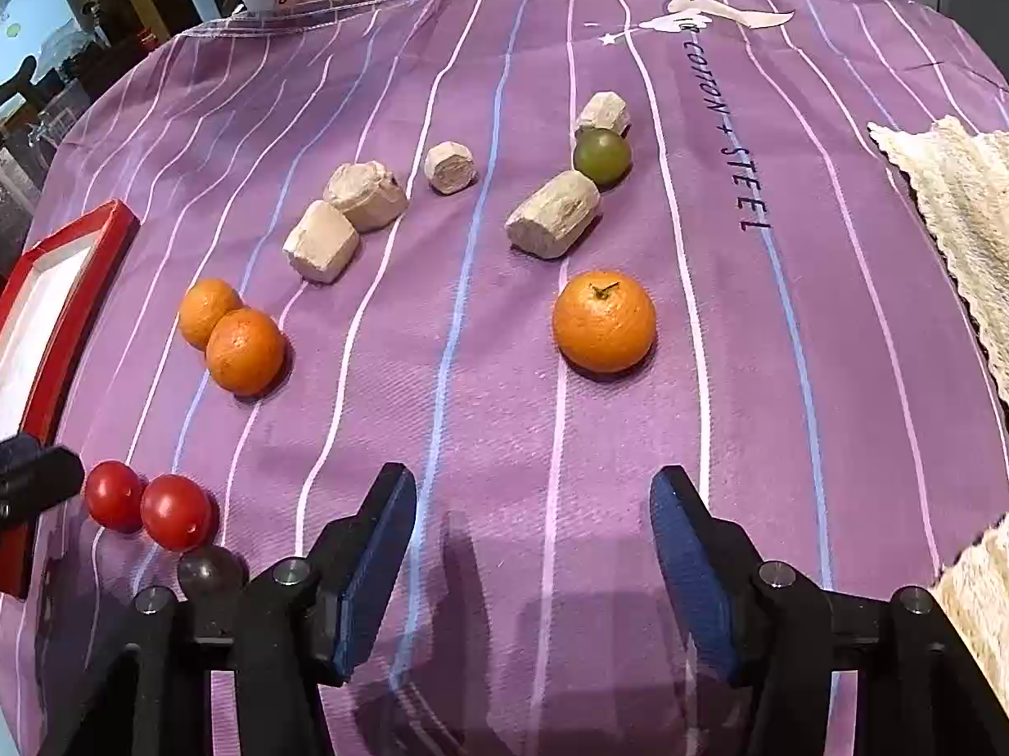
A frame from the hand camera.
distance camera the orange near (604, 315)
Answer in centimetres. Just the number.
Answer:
15.6
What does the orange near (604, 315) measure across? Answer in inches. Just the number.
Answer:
1.3
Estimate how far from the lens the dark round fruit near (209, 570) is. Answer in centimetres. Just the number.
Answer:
13.6
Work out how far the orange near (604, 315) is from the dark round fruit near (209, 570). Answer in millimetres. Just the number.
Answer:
162
